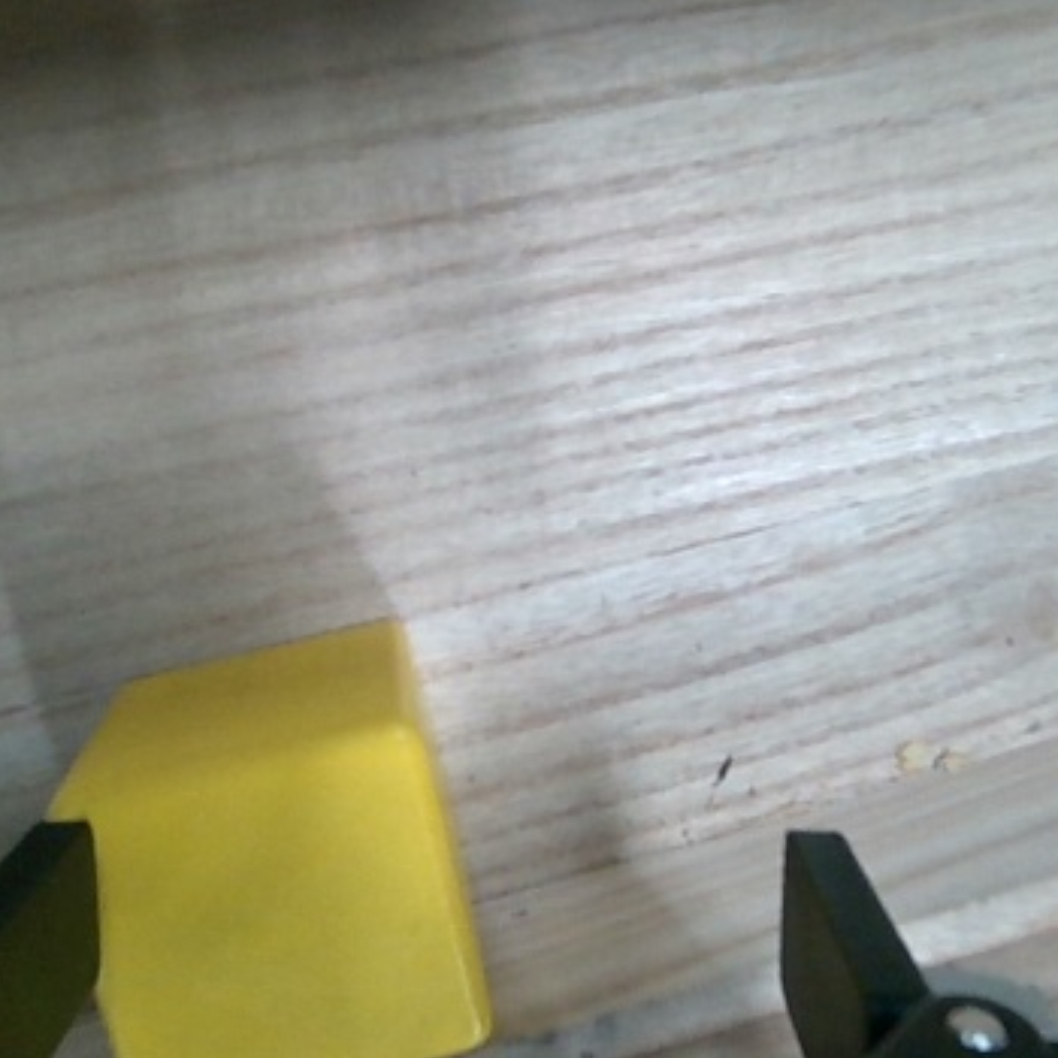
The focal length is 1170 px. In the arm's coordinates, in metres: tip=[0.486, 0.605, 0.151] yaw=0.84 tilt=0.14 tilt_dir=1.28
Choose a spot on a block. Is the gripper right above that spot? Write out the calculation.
Block: at (261, 799)
Going straight down, the gripper lands at: (450, 859)
Offset right in the image ≈ -0.025 m
Offset up in the image ≈ 0.015 m
Image right, in the arm's axes = (cos(yaw), sin(yaw)) = (cos(0.84), sin(0.84)) = (0.667, 0.745)
Image up, in the arm's axes = (-sin(yaw), cos(yaw)) = (-0.745, 0.667)
Move = offset right · image right + offset up · image up = -0.025 · (0.667, 0.745) + 0.015 · (-0.745, 0.667) = (-0.028, -0.009) m
New position = tip + move = (0.486, 0.605) + (-0.028, -0.009) = (0.458, 0.596) m
Length of the move = √((-0.028)² + (-0.009)²) = 0.029 m
Lined up (within 0.02 m)? 0.029 ≥ 0.02, so no
